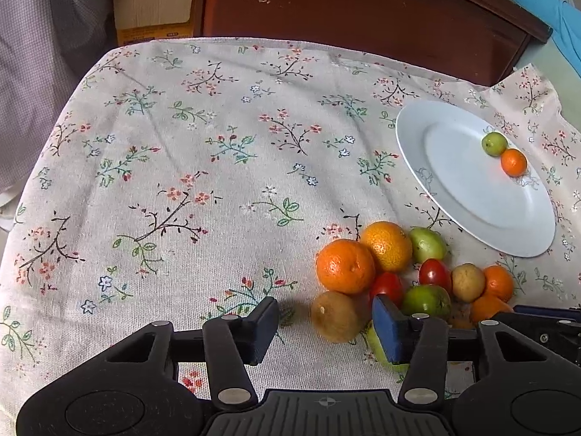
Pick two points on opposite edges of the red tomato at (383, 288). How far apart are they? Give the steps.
True span ≈ 2.0 cm
Opposite edges: (370, 287), (403, 290)
Apparent span = √((403 - 370)² + (290 - 287)²) = 33 px
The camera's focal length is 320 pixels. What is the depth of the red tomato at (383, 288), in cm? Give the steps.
Depth = focal length × true span / apparent span = 320 × 2.0 / 33 = 19.4 cm
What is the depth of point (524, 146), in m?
0.390
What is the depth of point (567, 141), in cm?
32.2
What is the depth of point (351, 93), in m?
0.321
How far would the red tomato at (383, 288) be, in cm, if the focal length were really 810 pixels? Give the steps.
Depth = focal length × true span / apparent span = 810 × 2.0 / 33 = 49.1 cm
